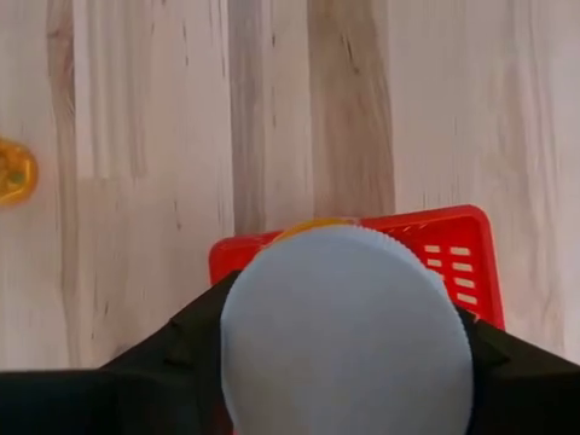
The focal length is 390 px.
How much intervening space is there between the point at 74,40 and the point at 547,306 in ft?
0.985

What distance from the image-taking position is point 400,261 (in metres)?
0.067

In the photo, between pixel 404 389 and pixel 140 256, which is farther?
pixel 140 256

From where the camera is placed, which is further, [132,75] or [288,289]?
[132,75]

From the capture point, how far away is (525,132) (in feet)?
0.705

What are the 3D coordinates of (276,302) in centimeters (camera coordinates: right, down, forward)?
(-0.3, 1.5, 7.1)

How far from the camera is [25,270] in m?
0.215

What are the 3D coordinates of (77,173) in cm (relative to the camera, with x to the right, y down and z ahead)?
(-11.9, -2.5, 21.6)

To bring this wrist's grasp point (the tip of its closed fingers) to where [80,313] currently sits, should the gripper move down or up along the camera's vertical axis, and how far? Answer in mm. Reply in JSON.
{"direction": "down", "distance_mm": 35}

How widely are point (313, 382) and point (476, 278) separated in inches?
4.66

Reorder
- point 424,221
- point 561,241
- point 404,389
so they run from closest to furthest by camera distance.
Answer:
1. point 404,389
2. point 424,221
3. point 561,241

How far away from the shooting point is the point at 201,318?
7.5cm

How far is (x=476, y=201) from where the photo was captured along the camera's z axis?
8.45 inches

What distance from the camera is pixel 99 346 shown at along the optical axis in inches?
8.46

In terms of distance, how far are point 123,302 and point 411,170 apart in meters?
0.174

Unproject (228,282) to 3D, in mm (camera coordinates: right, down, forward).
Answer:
(-15, 16, 96)

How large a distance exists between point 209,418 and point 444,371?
4.1 cm

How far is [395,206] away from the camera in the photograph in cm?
21.5

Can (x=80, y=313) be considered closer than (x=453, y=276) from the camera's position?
No

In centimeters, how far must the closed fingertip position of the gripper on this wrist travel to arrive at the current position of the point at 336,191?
11.2

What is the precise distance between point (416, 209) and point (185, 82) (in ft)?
0.476

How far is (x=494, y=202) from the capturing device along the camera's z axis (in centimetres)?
21.4

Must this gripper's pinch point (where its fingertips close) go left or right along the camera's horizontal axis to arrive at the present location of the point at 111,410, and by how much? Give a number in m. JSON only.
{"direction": "left", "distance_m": 0.024}

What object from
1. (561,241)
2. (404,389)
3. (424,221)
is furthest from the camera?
(561,241)

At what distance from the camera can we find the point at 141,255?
0.215 meters

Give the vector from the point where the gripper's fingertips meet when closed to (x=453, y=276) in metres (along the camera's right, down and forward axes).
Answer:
(0.065, 0.007, 0.067)

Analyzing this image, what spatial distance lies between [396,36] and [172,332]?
0.674ft
